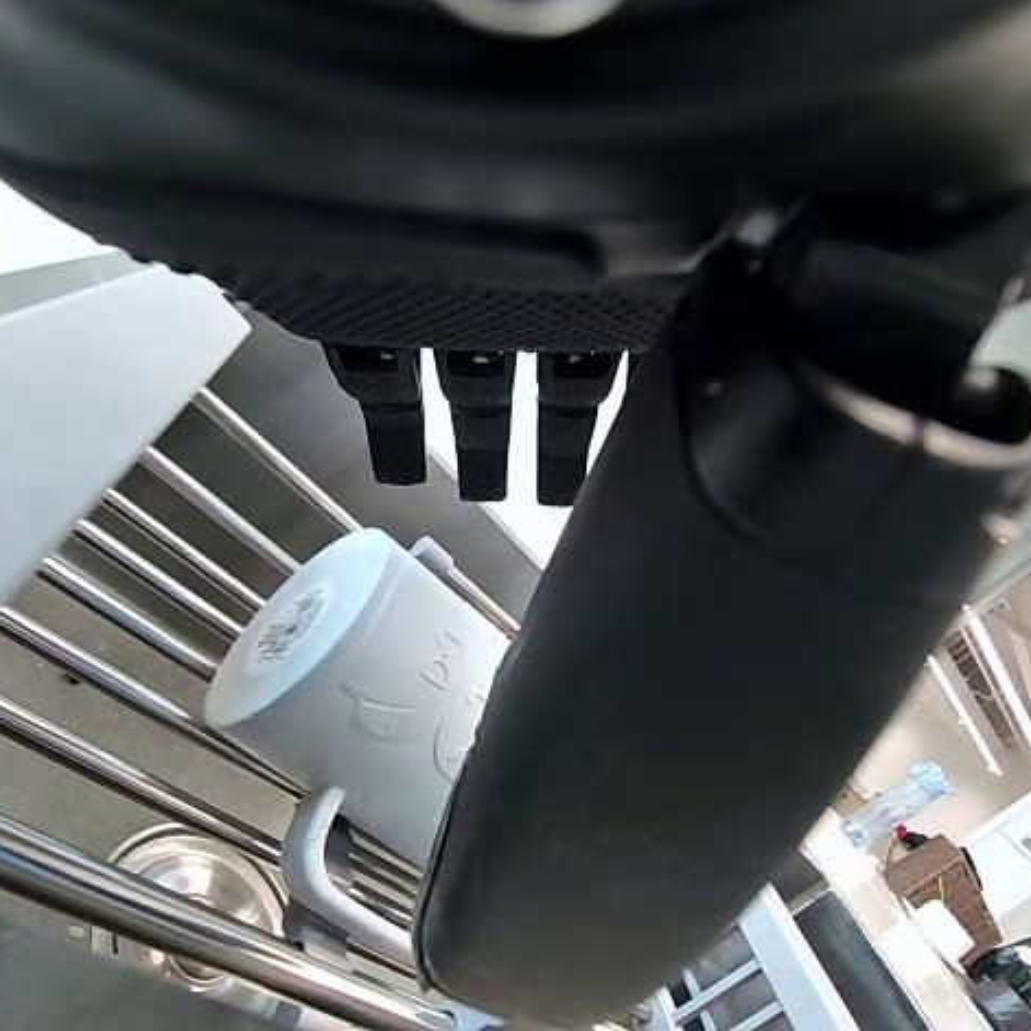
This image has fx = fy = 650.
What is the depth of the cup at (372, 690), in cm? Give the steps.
Physical span ≈ 6.7 cm
Edge pixels: (306, 787), (445, 585)
Span in the image = √((445 - 306)² + (787 - 585)²) = 245 px
Depth = focal length × physical span / span in the image = 650 × 6.7 / 245 = 17.8 cm
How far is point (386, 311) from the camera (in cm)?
7.6
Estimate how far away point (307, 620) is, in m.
0.192
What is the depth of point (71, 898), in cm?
12.9
